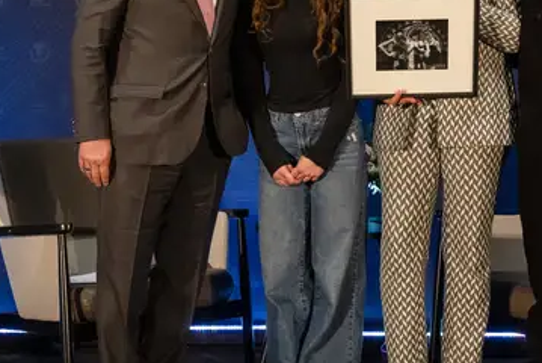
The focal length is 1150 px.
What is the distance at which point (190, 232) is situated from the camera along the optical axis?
3.92m

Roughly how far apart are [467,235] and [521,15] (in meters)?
0.72

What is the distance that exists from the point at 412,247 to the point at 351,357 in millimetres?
437

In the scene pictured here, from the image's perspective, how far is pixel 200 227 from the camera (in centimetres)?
392

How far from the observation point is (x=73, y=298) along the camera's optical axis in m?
4.18

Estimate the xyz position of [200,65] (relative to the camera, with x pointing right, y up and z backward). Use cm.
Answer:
(-23, 37, -372)

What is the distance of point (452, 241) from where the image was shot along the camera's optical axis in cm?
370

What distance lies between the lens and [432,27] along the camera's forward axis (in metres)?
3.53

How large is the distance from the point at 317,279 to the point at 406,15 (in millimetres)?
915

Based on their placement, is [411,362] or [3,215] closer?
[411,362]

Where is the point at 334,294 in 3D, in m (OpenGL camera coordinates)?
(0.21, -0.37, -3.76)

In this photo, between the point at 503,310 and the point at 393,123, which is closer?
the point at 393,123

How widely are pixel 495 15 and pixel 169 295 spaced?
4.74ft

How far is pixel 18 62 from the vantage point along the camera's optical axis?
17.6ft

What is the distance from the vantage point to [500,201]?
5298 millimetres

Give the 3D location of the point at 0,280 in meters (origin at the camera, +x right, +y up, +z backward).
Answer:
(-1.27, -0.46, -5.50)

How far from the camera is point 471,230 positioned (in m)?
3.67

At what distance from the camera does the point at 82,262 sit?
16.0 feet

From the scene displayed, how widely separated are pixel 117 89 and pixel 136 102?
88 millimetres

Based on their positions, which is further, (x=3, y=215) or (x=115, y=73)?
(x=3, y=215)

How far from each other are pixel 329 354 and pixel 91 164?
1.01 meters
